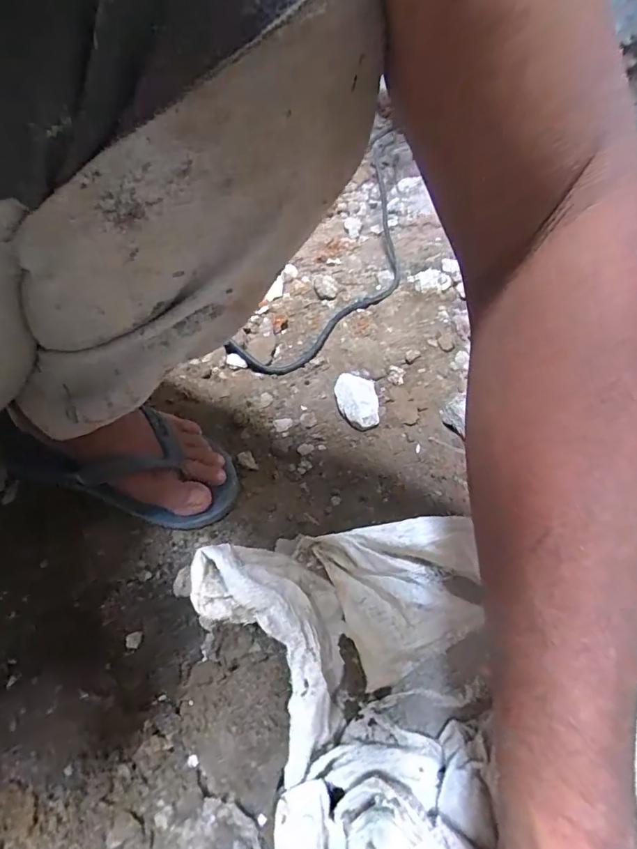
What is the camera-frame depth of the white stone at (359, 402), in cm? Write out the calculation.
Edge pixels: (357, 375), (357, 430)
Physical size across the view: about 6.4 cm
Size in the image = 430 - 375 = 55 px
Focal length: about 470 px
Distance = focal length * physical size / size in the image = 470 * 6.4 / 55 = 54.7 cm
